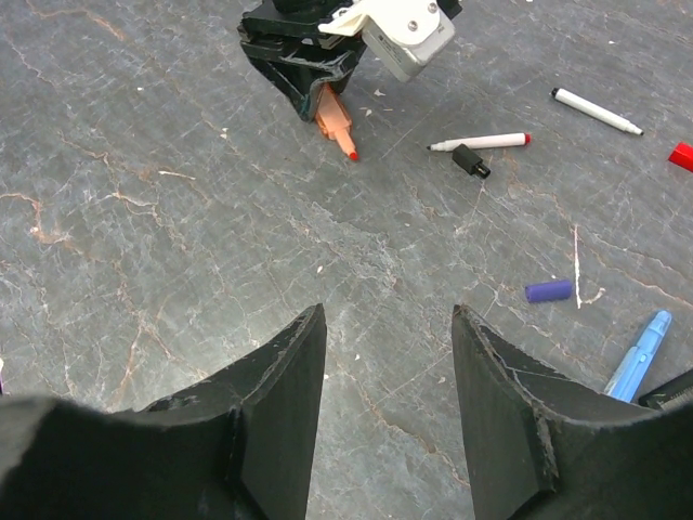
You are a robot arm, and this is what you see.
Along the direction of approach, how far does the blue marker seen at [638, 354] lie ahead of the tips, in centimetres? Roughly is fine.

6 cm or so.

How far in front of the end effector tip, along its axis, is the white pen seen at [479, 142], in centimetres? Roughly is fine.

I'd say 24 cm.

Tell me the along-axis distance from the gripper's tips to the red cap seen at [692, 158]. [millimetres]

Around 216 mm to go.

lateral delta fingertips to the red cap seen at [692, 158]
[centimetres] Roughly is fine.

Should be 24 cm right.

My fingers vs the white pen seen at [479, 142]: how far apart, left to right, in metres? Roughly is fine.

Approximately 0.07 m right.

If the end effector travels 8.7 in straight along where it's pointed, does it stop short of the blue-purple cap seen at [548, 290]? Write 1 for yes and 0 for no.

0

